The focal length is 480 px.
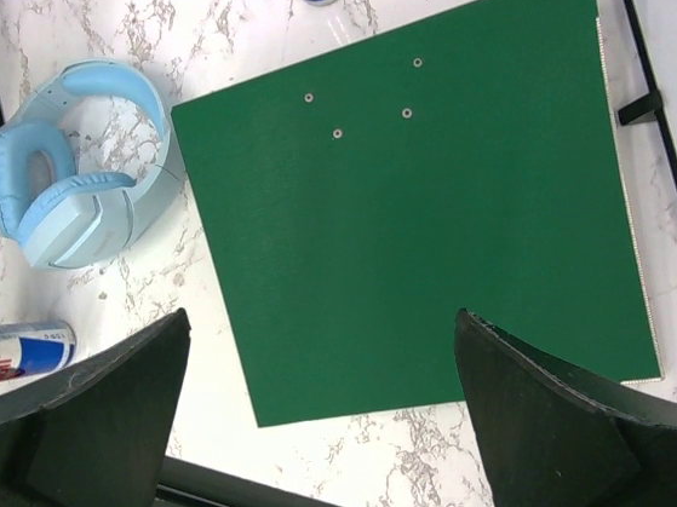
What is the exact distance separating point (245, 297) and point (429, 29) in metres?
0.248

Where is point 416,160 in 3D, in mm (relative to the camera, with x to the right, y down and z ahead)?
(56, -68, 348)

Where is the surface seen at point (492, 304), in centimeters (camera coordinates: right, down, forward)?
(11.4, 3.8, 35.3)

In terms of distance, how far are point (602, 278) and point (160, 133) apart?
0.392 m

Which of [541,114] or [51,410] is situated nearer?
[51,410]

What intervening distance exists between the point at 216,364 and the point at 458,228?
25.3 cm

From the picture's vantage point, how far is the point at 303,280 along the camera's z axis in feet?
1.257

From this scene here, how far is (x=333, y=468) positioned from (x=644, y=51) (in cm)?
40.1

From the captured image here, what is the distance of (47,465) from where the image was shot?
0.073m

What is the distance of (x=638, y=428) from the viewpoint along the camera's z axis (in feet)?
0.202

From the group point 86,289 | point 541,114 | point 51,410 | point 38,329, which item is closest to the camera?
point 51,410

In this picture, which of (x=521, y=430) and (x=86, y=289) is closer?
(x=521, y=430)

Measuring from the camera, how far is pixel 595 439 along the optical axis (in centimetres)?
7.1

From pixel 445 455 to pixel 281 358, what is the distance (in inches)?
6.02

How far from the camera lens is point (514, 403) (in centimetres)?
10.2

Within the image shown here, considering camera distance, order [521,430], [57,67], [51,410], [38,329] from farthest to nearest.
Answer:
1. [57,67]
2. [38,329]
3. [521,430]
4. [51,410]

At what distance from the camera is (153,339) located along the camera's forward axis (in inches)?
4.62

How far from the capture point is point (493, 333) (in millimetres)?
118

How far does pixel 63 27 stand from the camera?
1.738 ft

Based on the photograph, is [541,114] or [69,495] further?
[541,114]

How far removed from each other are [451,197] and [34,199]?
38.5cm

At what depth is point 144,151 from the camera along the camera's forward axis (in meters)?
0.482

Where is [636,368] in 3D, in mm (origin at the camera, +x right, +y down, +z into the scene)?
(209, 81, 334)
